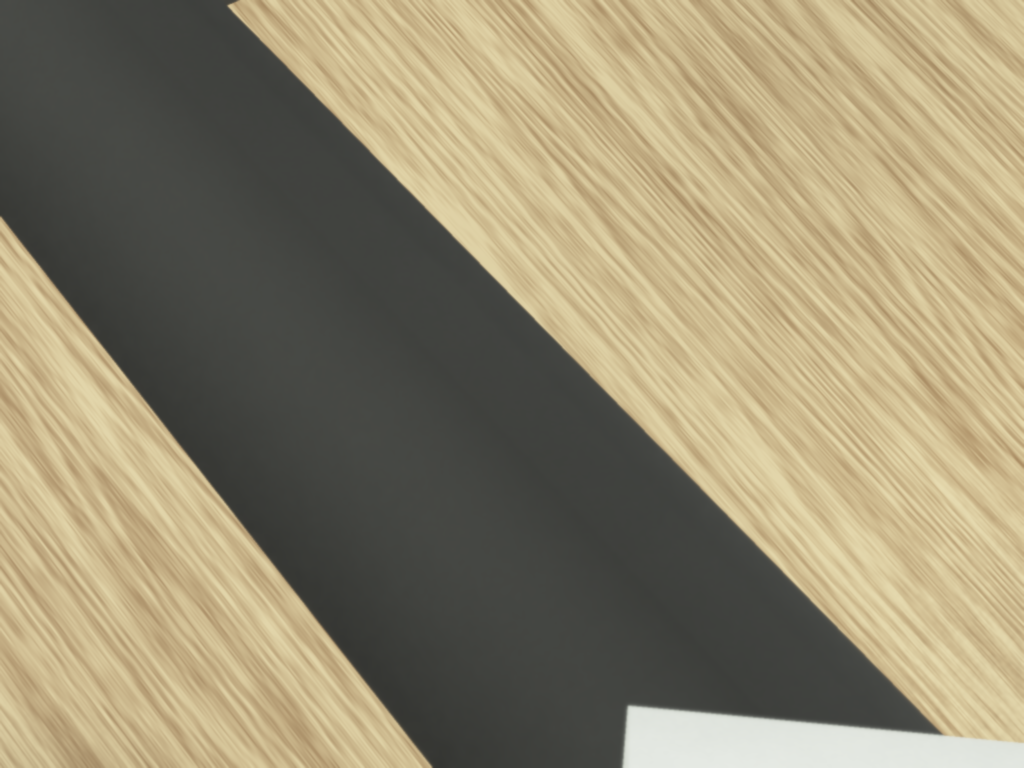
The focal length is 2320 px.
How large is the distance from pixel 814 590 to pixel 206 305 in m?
0.34

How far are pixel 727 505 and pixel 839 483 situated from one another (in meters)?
0.03

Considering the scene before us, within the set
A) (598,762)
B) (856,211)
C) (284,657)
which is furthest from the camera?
(856,211)

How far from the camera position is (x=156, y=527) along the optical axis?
2.110ft

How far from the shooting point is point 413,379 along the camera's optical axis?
1.001ft

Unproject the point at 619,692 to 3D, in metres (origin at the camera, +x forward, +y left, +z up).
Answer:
(0.271, -0.013, -0.036)

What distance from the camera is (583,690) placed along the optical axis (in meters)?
0.27

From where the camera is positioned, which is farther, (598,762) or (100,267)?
(100,267)

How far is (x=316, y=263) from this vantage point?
1.052ft

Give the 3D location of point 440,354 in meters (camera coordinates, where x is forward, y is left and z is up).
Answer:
(0.307, 0.009, 0.004)

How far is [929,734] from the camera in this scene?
0.865 ft

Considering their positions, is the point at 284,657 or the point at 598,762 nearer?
the point at 598,762

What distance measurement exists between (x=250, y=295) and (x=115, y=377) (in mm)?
347

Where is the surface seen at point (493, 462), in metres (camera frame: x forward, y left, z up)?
(0.294, 0.002, -0.010)

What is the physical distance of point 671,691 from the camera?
0.885 ft

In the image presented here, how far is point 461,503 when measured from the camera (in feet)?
0.96

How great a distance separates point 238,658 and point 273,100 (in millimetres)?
308

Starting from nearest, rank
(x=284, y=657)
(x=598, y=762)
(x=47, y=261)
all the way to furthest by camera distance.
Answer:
1. (x=598, y=762)
2. (x=47, y=261)
3. (x=284, y=657)

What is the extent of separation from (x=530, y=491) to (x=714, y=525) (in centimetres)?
2.4

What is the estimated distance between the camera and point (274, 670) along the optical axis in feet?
2.06

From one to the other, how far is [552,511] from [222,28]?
0.12 m

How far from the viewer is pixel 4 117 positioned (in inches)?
14.22

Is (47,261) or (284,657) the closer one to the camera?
(47,261)
